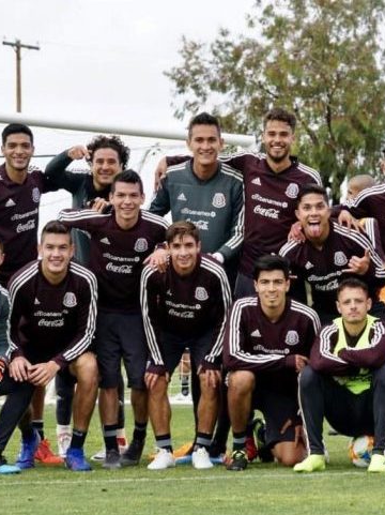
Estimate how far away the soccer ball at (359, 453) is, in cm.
920.3
